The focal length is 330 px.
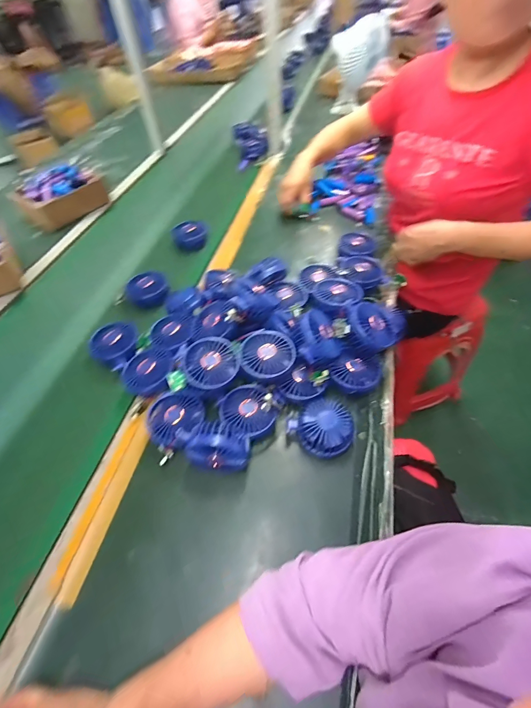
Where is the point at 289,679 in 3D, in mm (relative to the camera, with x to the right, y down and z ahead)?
(24, 325, 334)

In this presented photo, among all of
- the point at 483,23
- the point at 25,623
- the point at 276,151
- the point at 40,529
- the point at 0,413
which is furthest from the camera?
the point at 276,151

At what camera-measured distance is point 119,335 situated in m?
0.64

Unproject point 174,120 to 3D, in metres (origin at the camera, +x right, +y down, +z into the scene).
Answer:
(-0.529, -1.352, 1.939)

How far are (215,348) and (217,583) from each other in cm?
32.5

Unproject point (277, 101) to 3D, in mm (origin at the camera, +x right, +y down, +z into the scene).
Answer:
(39, -856, 1134)

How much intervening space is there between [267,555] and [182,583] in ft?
0.38

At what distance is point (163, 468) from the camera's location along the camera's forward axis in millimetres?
501

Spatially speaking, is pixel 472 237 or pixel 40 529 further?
pixel 472 237

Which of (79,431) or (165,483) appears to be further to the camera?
(79,431)

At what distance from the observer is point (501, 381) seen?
139.9 centimetres

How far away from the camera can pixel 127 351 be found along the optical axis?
2.098 feet

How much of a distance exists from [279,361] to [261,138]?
3.232ft

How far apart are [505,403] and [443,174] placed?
1.10 m

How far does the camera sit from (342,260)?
74.9 centimetres

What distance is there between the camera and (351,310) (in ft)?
1.85

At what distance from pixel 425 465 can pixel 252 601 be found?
534 millimetres

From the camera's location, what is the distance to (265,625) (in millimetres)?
344

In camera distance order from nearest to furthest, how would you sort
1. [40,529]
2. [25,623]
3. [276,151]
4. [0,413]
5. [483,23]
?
1. [25,623]
2. [40,529]
3. [483,23]
4. [0,413]
5. [276,151]

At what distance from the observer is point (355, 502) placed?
479 mm

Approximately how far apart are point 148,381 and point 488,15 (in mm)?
831

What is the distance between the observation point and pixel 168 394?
0.54m

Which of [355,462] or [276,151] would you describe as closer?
[355,462]
